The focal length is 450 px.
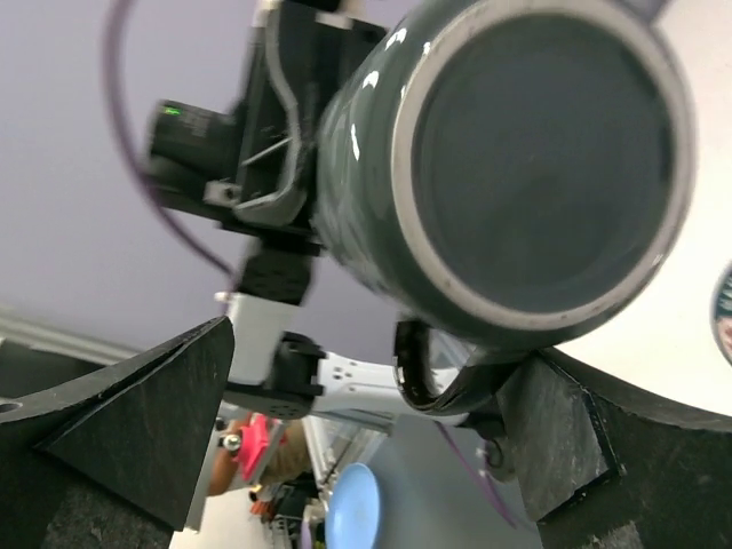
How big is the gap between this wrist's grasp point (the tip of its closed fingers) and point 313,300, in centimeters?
67.3

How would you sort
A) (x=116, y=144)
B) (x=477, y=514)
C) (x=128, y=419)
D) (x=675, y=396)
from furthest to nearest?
(x=477, y=514) > (x=116, y=144) > (x=675, y=396) > (x=128, y=419)

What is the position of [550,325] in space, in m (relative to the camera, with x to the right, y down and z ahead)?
(0.039, 0.012, 0.101)

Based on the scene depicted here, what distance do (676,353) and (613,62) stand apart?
555 mm

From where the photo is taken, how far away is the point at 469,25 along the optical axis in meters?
0.086

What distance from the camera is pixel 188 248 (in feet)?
2.299

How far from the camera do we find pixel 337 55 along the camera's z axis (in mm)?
199

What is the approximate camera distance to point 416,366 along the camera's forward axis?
0.550 feet

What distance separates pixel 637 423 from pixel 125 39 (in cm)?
70.6

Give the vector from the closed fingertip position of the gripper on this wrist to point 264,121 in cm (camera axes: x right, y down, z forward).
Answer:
(-4.4, -8.6, 5.2)

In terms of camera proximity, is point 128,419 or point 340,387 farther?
point 340,387

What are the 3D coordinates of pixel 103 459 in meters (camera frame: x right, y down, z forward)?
(-0.049, 0.034, 0.080)

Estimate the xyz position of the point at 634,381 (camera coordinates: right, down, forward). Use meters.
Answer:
(0.327, 0.138, 0.562)

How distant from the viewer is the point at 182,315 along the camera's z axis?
29.05 inches

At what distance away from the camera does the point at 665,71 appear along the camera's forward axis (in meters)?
0.094

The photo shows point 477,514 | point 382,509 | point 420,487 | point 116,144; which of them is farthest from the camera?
point 382,509

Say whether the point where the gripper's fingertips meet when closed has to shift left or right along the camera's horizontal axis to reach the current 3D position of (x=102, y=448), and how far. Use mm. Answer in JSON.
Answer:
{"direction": "left", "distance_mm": 43}

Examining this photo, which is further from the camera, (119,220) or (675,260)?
(119,220)

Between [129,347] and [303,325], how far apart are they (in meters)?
0.288

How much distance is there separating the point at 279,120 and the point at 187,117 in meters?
0.101

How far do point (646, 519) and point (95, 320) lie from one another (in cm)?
79.5

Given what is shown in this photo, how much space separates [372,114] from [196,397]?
85 mm

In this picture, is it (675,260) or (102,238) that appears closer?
(675,260)

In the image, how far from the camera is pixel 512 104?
0.305 ft

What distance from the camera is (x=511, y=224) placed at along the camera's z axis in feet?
0.322

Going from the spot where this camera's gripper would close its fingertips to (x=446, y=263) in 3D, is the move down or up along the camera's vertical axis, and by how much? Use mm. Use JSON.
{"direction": "up", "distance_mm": 20}

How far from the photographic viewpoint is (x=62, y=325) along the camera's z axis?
68.5 centimetres
